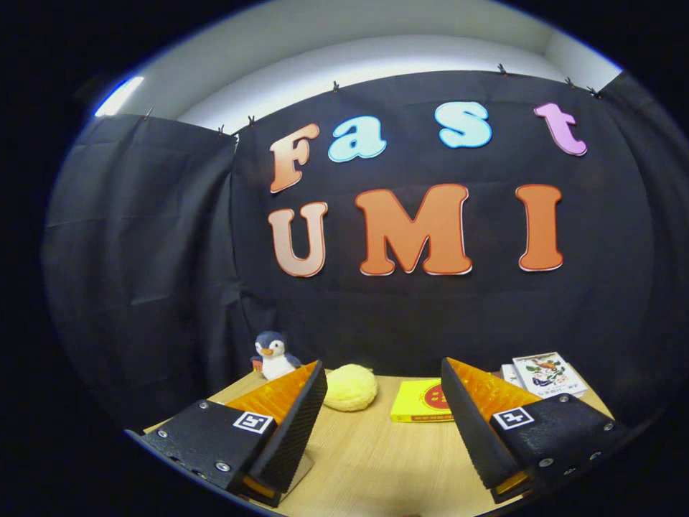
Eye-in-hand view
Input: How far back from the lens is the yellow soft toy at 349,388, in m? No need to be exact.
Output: 0.51
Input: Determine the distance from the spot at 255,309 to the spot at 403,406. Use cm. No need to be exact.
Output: 88
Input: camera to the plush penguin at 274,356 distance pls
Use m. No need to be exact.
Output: 0.68
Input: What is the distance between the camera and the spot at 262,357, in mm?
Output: 695
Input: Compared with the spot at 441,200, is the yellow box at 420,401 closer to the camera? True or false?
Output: true
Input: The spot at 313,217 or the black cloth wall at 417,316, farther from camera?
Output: spot at 313,217
